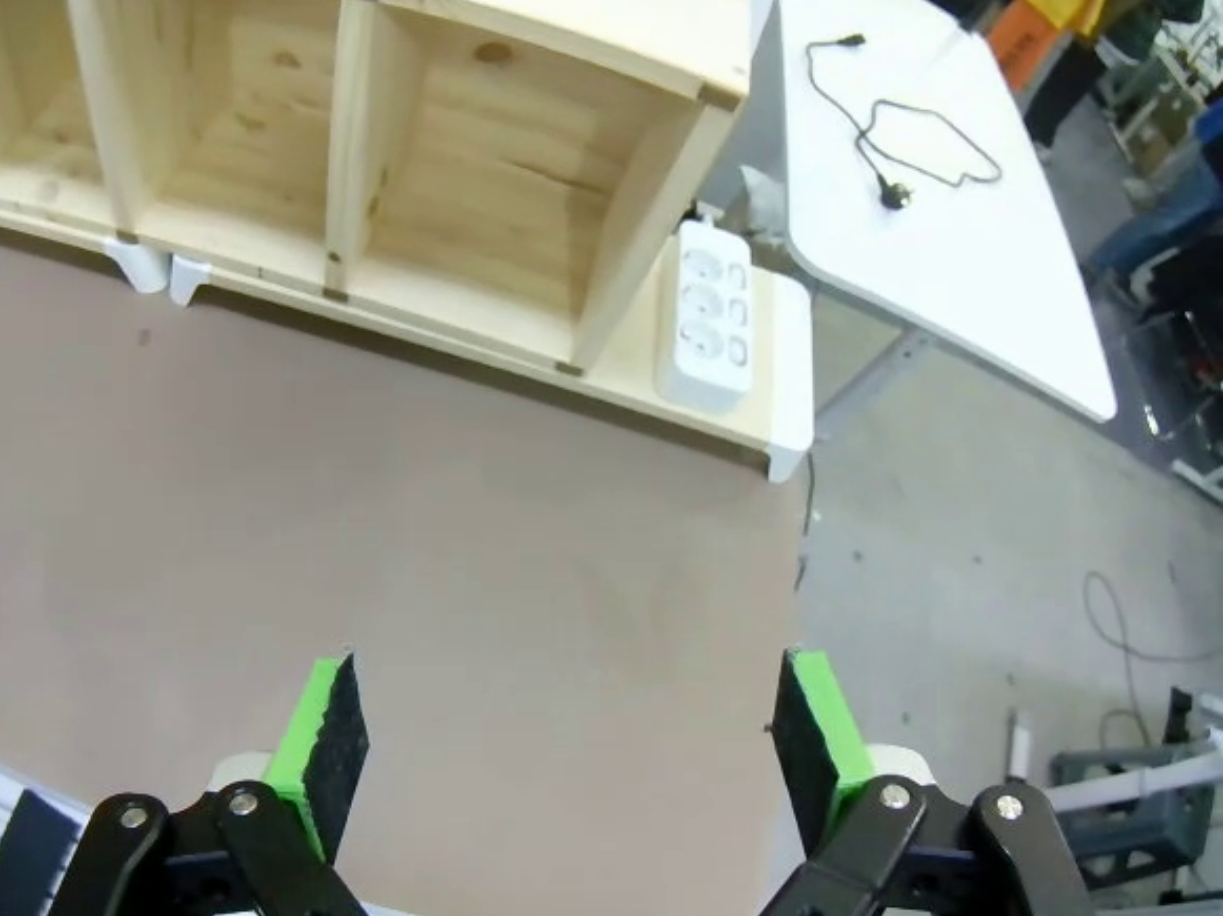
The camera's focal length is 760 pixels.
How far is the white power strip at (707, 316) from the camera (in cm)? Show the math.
Actual span ≈ 7.8 cm
Edges: (662, 313), (753, 320)
Span in pixels = √((753 - 662)² + (320 - 313)²) = 91 px
Depth = focal length × actual span / span in pixels = 760 × 7.8 / 91 = 65.1 cm
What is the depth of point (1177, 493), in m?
2.433
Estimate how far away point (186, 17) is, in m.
0.461
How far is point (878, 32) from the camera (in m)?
1.244
